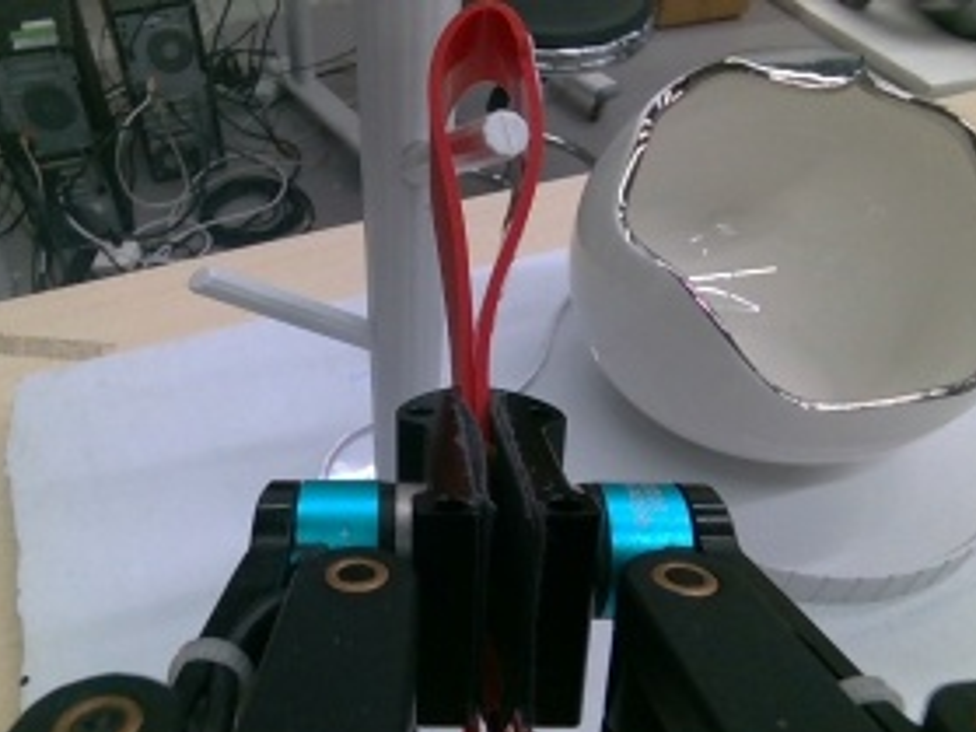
Prompt: gripper aperture needed for the bowl? No need to be exact.
Response: 0.12 metres

